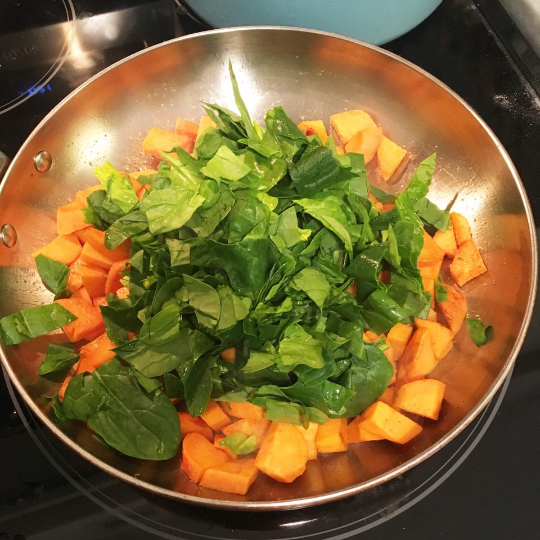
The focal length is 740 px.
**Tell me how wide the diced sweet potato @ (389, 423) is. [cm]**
around 1.7 centimetres

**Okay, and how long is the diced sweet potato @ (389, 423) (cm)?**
around 3.2 centimetres

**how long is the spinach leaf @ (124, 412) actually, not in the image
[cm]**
around 6.8 centimetres

